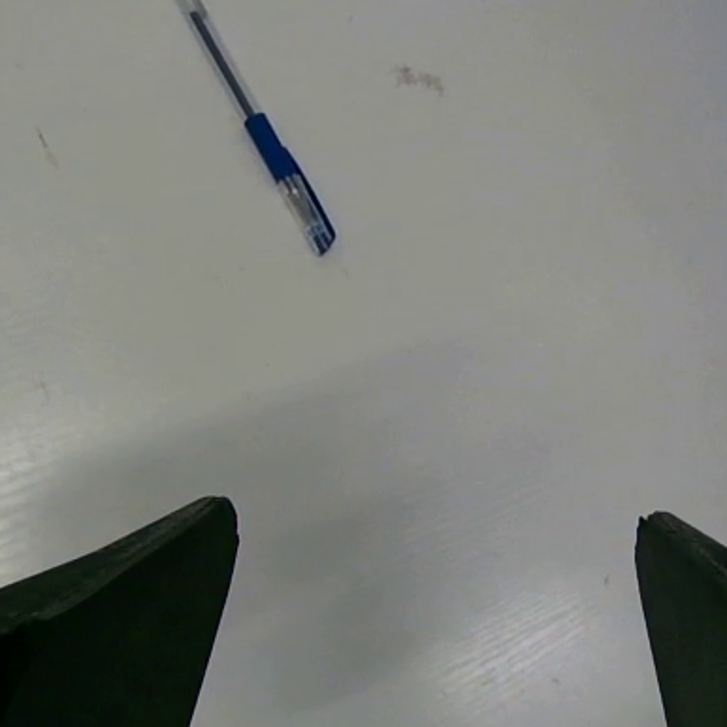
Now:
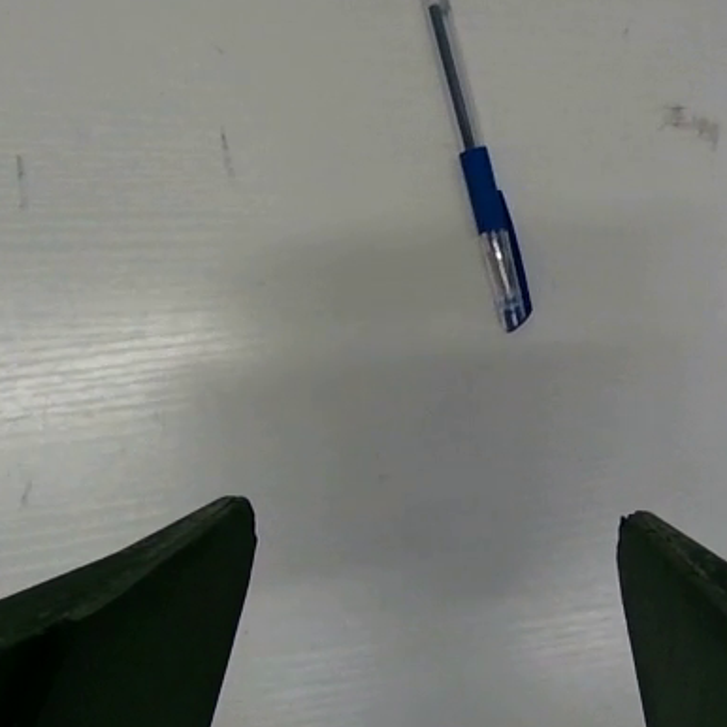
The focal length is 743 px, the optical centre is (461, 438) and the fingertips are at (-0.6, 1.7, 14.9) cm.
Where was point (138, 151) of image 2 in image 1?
out of view
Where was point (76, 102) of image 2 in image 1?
out of view
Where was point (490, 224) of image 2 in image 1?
[283, 172]
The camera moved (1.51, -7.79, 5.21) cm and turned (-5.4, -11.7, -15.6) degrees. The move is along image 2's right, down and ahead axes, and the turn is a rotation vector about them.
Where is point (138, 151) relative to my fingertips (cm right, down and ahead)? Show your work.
Match in image 1: out of view, so can't triangulate
Depth ≈ 24.0 cm
Right of the camera ≈ -10.6 cm
Down from the camera ≈ -9.4 cm
From the fingertips = (right, down, depth) - fingertips = (-10.6, -9.4, 24.0) - (-0.6, 1.7, 14.9) = (-10.0, -11.1, 9.1) cm
If I closed now, would that point be between the fingertips? no
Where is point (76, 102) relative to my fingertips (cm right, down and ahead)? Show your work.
Match in image 1: out of view, so can't triangulate
Depth ≈ 23.4 cm
Right of the camera ≈ -12.3 cm
Down from the camera ≈ -10.7 cm
From the fingertips = (right, down, depth) - fingertips = (-12.3, -10.7, 23.4) - (-0.6, 1.7, 14.9) = (-11.7, -12.4, 8.5) cm
If I closed now, would that point be between the fingertips? no
